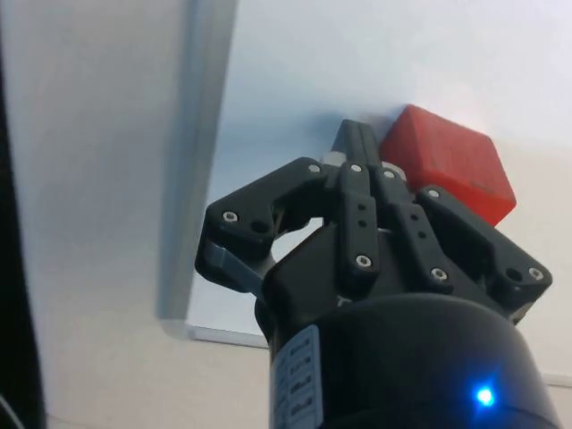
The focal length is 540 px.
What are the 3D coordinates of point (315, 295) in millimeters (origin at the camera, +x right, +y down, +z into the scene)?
(7, 18, 136)

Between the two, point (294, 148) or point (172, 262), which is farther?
point (172, 262)

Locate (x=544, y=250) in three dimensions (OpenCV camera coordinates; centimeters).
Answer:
(16.2, 1.7, 34.5)

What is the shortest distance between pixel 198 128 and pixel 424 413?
8.78 inches

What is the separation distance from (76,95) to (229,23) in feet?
0.301

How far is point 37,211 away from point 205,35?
16.8 cm

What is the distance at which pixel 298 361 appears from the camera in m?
0.117

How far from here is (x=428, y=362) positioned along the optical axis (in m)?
0.105

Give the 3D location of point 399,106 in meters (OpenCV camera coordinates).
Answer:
(0.056, -0.059, 0.274)

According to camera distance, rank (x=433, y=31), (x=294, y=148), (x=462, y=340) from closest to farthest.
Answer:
(x=462, y=340), (x=433, y=31), (x=294, y=148)

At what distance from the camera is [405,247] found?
0.151 meters

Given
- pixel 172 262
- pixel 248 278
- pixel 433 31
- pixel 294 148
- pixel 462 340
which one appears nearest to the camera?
pixel 462 340

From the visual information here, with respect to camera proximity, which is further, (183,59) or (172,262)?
(172,262)

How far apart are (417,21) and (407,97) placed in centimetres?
3.9

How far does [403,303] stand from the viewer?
0.118 m

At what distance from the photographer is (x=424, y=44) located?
248 millimetres

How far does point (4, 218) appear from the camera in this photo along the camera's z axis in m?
0.347

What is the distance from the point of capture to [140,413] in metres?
0.528

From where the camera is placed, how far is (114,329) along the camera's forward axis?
433 mm

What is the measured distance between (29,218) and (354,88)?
0.222 meters

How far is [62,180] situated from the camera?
324 millimetres

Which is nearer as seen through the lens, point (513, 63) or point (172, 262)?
point (513, 63)

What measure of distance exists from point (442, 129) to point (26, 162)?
230mm
